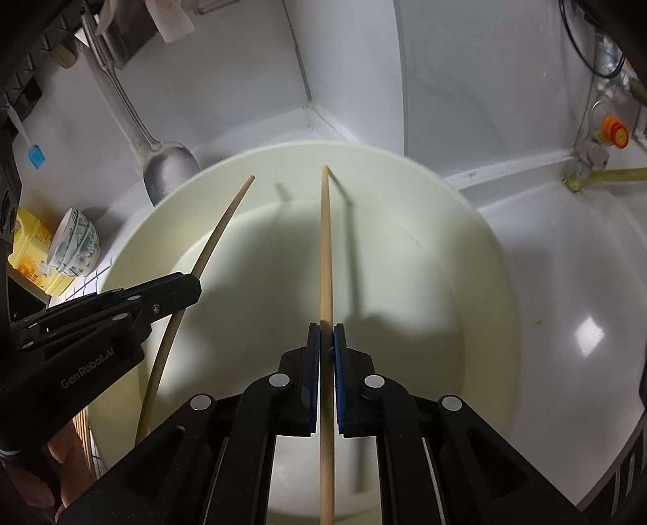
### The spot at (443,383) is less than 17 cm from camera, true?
yes

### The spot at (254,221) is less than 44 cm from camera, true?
yes

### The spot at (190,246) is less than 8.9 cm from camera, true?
no

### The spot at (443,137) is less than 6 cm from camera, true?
no

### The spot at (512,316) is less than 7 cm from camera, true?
no

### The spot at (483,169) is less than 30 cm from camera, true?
yes

